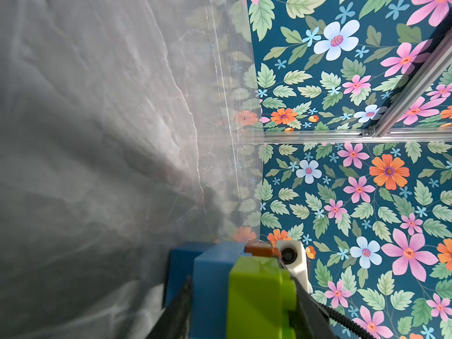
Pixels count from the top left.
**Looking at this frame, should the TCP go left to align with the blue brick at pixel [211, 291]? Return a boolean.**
True

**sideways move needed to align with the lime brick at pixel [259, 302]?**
Right by 0.006 m

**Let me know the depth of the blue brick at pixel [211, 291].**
0.078 m

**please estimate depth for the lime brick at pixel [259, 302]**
0.065 m

